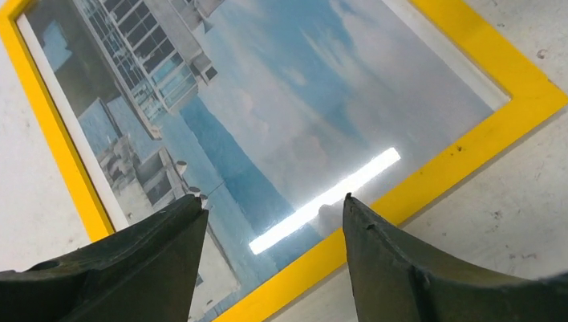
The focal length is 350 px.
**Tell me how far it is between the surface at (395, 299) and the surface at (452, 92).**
Around 0.192 metres

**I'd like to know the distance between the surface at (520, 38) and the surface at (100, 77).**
Around 0.352 metres

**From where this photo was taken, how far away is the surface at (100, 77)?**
Around 0.338 metres

